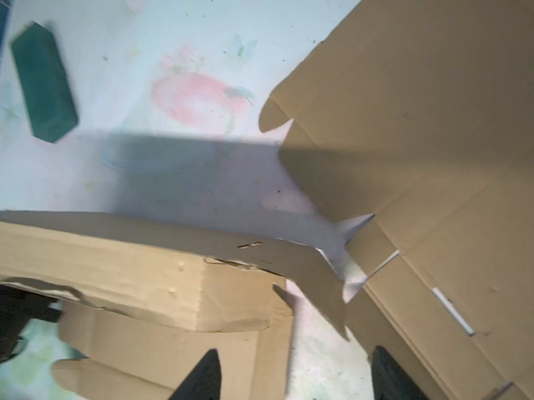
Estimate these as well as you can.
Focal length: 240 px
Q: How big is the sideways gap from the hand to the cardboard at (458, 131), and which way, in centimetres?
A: Right by 19.4 centimetres.
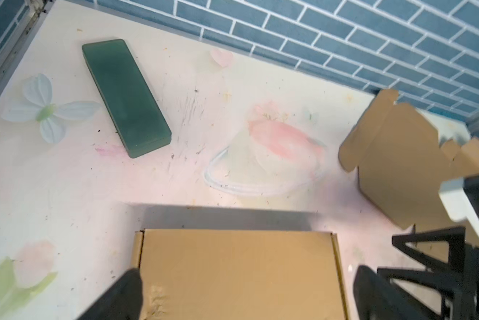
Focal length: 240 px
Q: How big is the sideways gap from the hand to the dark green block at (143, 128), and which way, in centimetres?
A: Left by 15.2 centimetres.
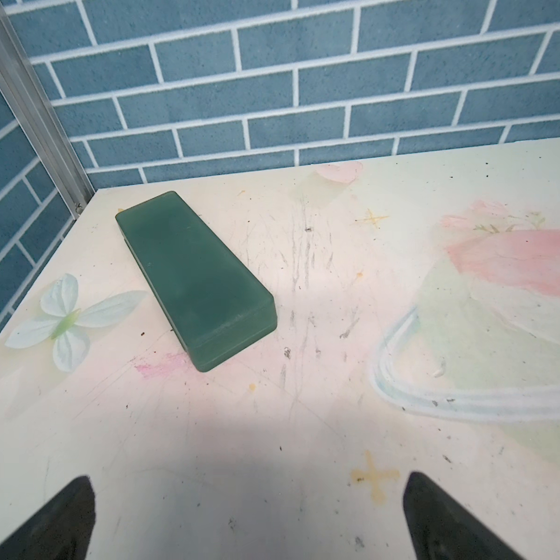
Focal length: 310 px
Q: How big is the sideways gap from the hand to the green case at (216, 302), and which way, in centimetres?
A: Left by 1.9 centimetres.
